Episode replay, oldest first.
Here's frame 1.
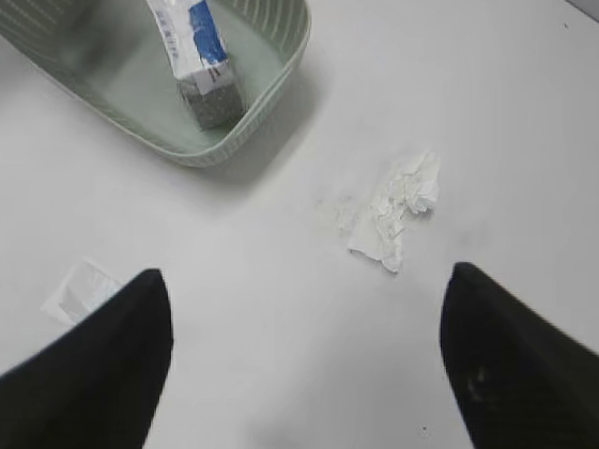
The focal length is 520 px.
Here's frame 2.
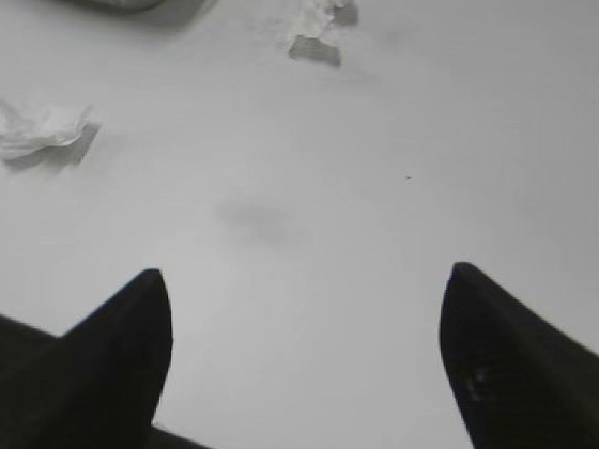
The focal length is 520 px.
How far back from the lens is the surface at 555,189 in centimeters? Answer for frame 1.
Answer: 44.0
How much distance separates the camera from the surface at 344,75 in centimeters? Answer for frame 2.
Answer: 43.0
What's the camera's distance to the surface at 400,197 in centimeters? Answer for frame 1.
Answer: 41.7
